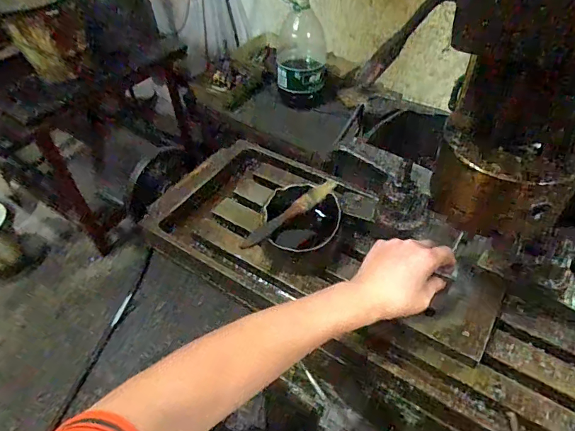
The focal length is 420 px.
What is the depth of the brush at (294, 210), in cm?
53.8
